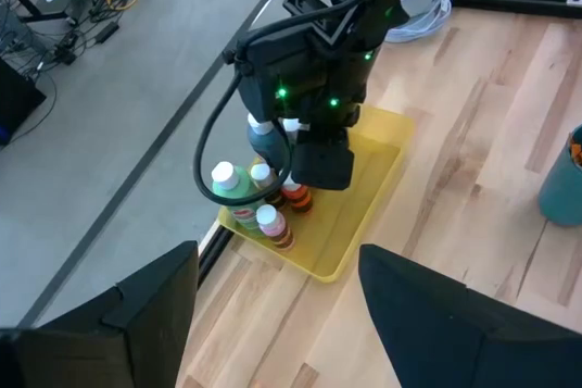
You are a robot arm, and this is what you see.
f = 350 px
1. So is the white cap located at (224, 174) left of the fingers, or right of them?
Left
2. What advance is still needed to bring the fingertips level with the bottle located at (274, 226)?
30.9cm
3. how far ahead along the gripper direction is the white cap located at (224, 174)
29.5cm
